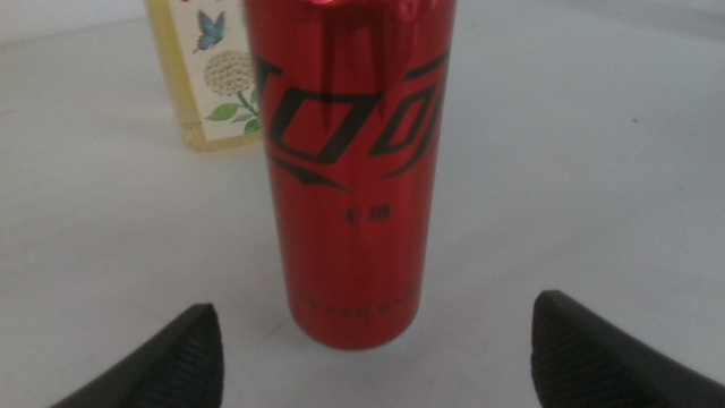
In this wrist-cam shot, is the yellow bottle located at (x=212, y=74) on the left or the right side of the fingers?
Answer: Left
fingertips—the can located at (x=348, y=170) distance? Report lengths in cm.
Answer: 5.1 cm
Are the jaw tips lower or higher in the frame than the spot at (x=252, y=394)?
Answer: Higher
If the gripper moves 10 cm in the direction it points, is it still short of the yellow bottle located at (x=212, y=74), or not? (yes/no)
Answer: Yes
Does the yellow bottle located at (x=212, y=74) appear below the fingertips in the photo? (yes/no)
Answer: No
